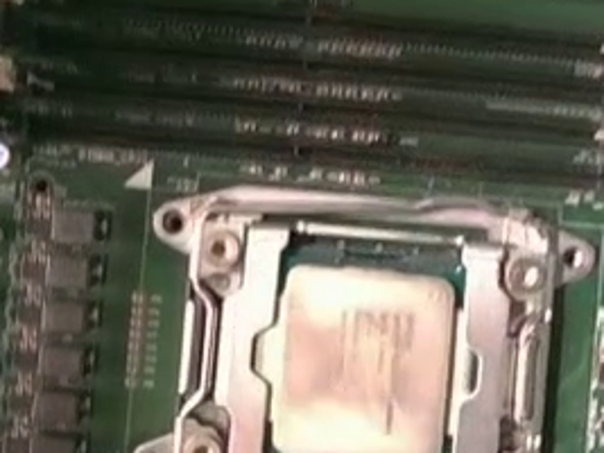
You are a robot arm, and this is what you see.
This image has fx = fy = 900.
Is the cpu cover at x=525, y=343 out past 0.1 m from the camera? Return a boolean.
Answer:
True
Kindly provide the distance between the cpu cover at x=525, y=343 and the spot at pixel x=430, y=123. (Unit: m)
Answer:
Approximately 0.055 m.
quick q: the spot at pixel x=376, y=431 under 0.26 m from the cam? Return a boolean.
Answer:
True
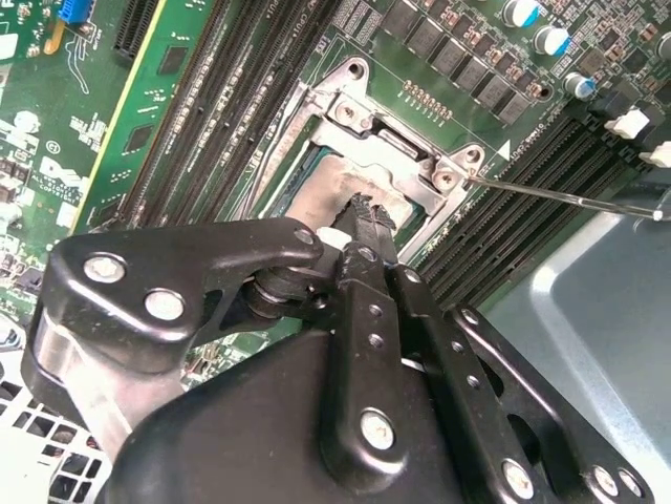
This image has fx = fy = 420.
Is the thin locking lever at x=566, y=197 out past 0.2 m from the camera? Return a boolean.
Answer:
False
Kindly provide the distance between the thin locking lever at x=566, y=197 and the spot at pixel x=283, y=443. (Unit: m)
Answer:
Approximately 0.105 m.
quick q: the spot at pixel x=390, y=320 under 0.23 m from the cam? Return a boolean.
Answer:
True
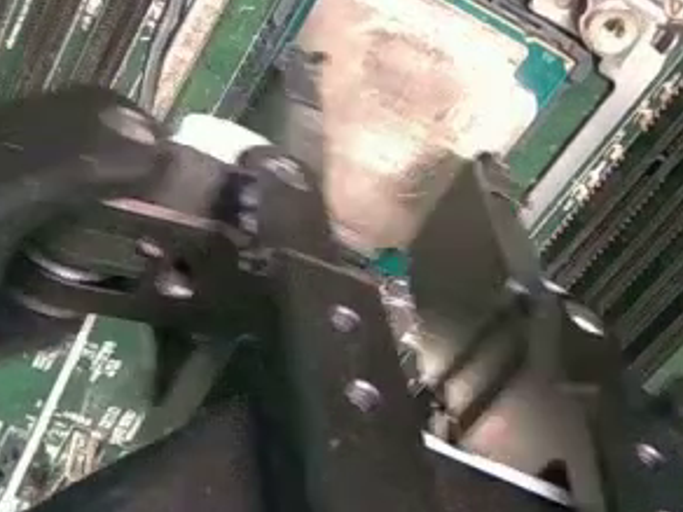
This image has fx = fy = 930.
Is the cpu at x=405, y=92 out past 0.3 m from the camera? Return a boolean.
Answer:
False
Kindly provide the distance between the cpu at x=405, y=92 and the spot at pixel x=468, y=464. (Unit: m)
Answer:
Approximately 0.080 m.
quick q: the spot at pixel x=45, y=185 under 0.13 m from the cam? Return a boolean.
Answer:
True
